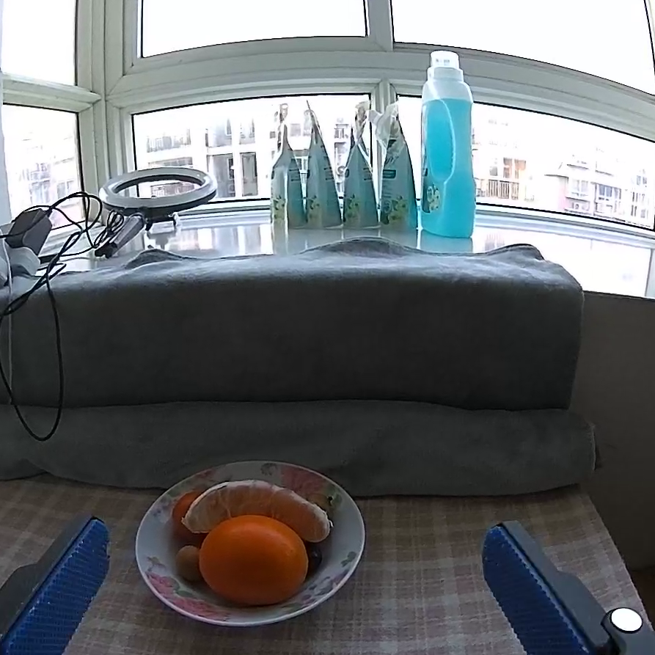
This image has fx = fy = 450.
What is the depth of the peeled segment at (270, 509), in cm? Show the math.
Actual size ≈ 10.4 cm
Edge pixels: (189, 504), (326, 514)
Apparent size = sqrt((326 - 189)^2 + (514 - 504)^2) = 137 px
Depth = focal length * actual size / apparent size = 450 * 10.4 / 137 = 34.2 cm
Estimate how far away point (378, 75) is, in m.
0.877
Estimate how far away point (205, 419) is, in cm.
43.1
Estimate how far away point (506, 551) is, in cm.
9.5
